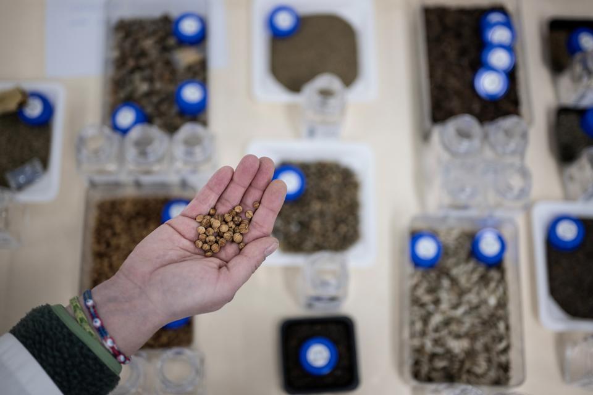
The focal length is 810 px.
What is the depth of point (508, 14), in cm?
98.8
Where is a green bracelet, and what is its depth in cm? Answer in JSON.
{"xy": [81, 317], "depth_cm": 70.3}
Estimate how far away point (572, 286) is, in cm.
90.4
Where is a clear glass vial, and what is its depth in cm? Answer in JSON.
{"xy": [323, 106], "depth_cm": 92.1}
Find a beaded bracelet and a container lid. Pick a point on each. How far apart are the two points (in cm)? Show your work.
Beaded bracelet: pixel (102, 329), depth: about 70.7 cm
Container lid: pixel (318, 355), depth: about 84.0 cm
Difference across the image: about 19.9 cm
Depth difference = 84.0 - 70.7 = 13.3 cm
Distance = sqrt(difference across the image^2 + depth difference^2) = sqrt(19.9^2 + 13.3^2) = 23.9 cm
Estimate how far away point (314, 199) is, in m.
0.916
